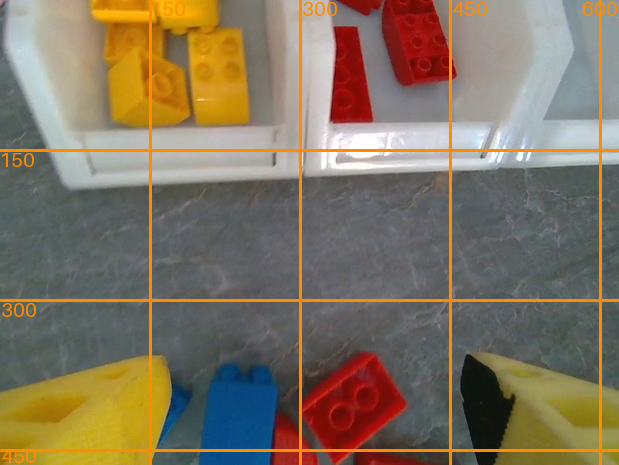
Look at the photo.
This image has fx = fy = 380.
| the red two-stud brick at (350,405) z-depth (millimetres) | 192 |
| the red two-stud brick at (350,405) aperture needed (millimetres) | 48 |
